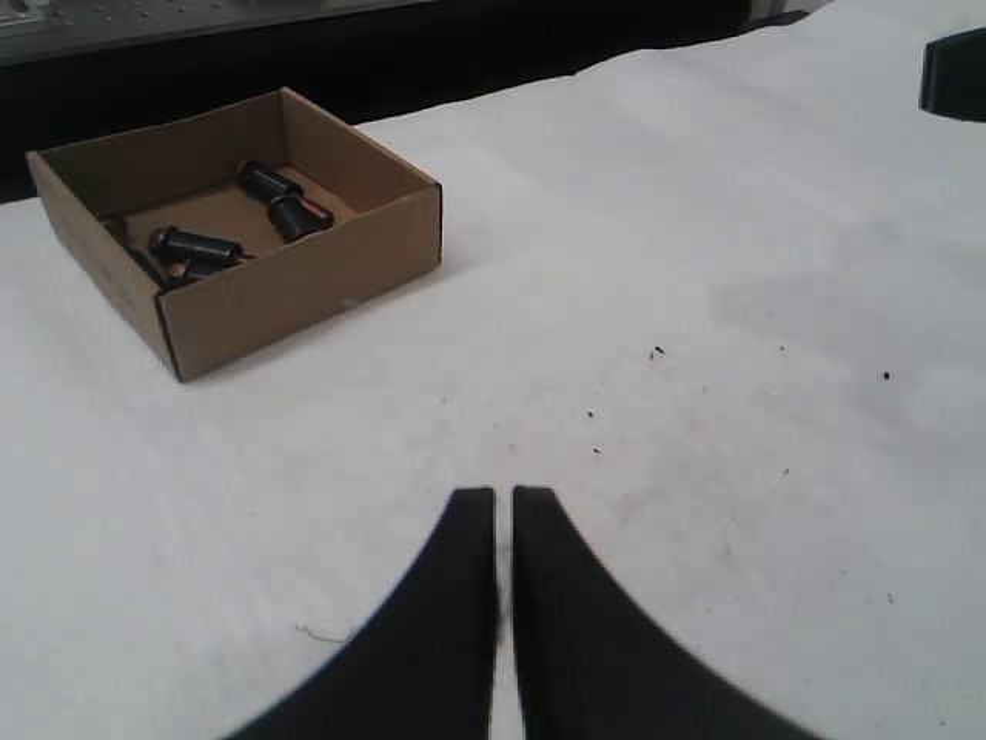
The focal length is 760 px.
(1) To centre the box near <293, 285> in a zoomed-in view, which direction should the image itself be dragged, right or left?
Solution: right
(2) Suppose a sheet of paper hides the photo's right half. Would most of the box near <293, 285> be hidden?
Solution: no
